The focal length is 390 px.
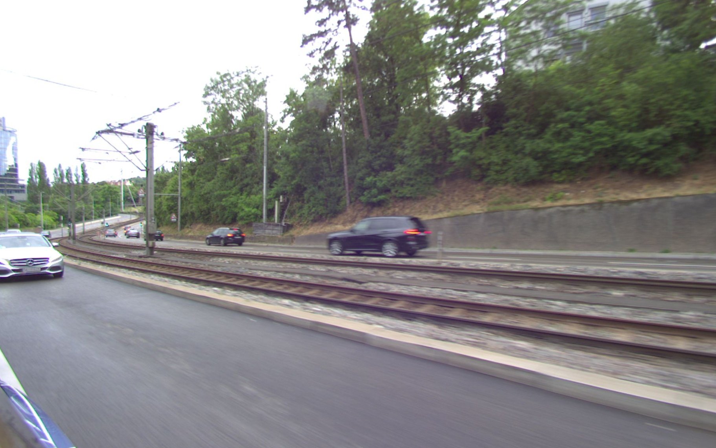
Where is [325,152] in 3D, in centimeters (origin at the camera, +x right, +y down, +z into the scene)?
(-327, -697, 3943)

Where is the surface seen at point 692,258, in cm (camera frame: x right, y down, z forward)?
(1264, 128, 1524)

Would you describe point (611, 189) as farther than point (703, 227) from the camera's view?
Yes

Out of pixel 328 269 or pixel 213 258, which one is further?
pixel 213 258

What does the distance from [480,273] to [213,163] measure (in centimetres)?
4023

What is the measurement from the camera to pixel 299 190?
110ft

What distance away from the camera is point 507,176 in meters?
22.5

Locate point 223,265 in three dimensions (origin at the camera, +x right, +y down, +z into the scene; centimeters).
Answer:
(-557, 166, 1605)

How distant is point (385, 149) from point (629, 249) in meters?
16.1

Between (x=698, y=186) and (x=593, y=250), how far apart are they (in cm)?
480

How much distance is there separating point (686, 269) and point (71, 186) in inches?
2024

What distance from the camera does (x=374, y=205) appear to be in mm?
27314

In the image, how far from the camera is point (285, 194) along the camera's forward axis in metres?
37.8

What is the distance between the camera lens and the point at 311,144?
27.4 meters

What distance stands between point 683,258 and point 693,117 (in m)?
6.29

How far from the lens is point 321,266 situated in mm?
13581

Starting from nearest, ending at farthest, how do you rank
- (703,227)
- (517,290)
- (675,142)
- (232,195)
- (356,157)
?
1. (517,290)
2. (703,227)
3. (675,142)
4. (356,157)
5. (232,195)

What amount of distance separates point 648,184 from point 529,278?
1309cm

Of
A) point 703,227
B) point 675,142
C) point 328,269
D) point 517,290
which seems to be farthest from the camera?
point 675,142

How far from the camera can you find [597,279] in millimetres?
9766

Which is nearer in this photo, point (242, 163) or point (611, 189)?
point (611, 189)

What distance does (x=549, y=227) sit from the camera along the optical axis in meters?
18.8

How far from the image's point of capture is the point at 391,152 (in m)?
28.1
